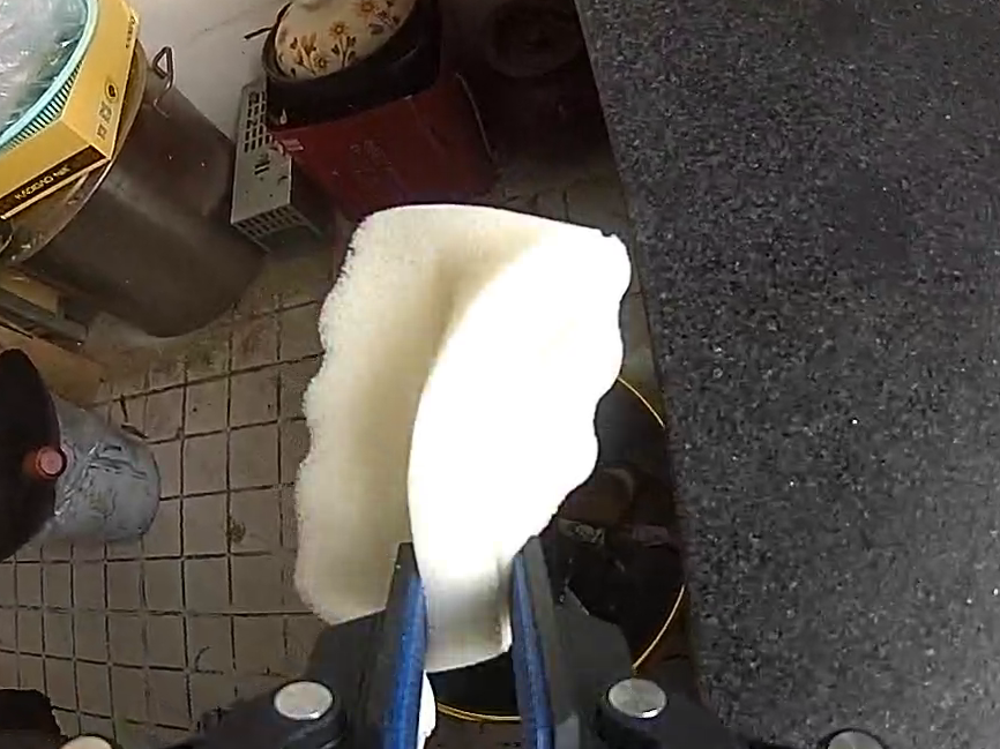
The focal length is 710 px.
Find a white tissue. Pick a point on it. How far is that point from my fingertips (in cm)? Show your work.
Where the fingertips would meet: pixel (477, 589), depth ≈ 12.9 cm
White tissue: pixel (468, 327), depth ≈ 11.1 cm
Ahead = object depth − fingertip depth = 11.1 − 12.9 = -1.8 cm
Right of the fingertips ≈ -0.2 cm
Down from the fingertips ≈ -4.7 cm
Total distance = √(ahead² + right² + down²) = √((-1.8)² + (-0.2)² + (-4.7)²) = 5.0 cm
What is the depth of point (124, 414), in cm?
123.2
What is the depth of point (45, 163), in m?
0.79
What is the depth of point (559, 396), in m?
0.12
